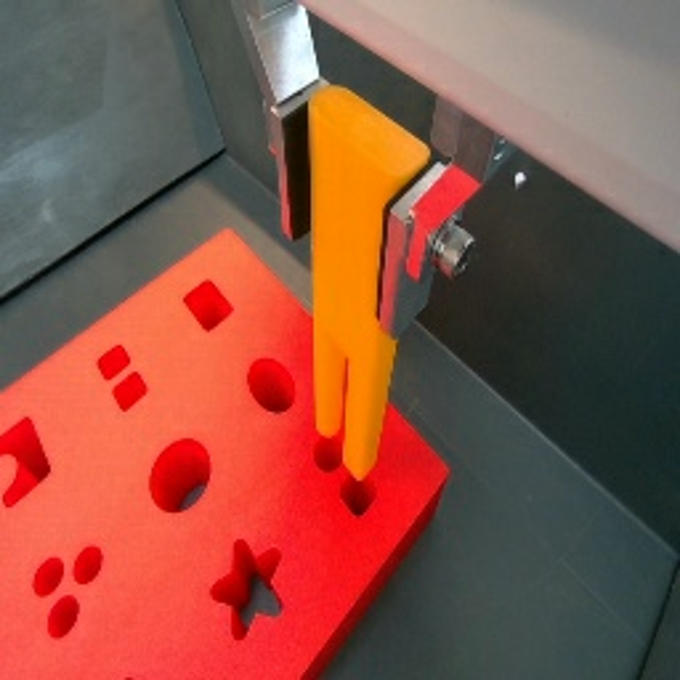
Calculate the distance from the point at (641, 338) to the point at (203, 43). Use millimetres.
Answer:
450 millimetres.
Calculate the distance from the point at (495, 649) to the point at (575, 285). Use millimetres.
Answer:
173 millimetres.
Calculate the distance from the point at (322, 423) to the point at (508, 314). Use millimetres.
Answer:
155 millimetres.
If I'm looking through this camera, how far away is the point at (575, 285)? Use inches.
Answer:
10.2 inches.
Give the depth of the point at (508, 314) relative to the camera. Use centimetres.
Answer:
29.7 centimetres.
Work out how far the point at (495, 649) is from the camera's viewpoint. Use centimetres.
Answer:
24.3 centimetres.
